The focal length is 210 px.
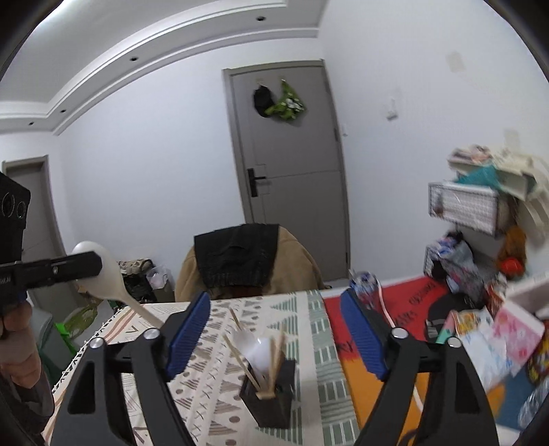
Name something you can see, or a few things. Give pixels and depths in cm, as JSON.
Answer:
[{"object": "white spoon", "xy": [257, 350], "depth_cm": 23.4}, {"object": "black utensil holder", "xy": [271, 395], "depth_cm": 18.5}, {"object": "patterned tablecloth", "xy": [213, 360], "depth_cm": 37.5}]

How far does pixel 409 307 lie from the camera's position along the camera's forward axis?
0.44 meters

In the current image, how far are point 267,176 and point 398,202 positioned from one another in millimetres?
1062

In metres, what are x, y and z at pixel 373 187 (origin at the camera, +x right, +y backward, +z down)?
(0.615, -1.180, -0.298)

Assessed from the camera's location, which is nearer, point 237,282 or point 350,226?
point 237,282

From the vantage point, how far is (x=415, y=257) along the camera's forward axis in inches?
32.59

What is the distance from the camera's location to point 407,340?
72mm

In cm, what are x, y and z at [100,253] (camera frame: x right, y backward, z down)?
(-12.6, -11.4, 1.3)

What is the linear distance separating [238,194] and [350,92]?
1179 mm

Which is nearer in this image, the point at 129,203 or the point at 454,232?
the point at 454,232

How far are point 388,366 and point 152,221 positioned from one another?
6.785ft

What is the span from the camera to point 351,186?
1586 millimetres

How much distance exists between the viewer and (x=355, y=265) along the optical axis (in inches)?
69.00

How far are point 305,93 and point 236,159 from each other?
81.7 cm

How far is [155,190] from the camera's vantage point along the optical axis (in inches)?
65.38

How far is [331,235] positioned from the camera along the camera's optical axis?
183.9 centimetres

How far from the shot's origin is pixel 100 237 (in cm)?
176.7

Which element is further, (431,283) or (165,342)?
(431,283)
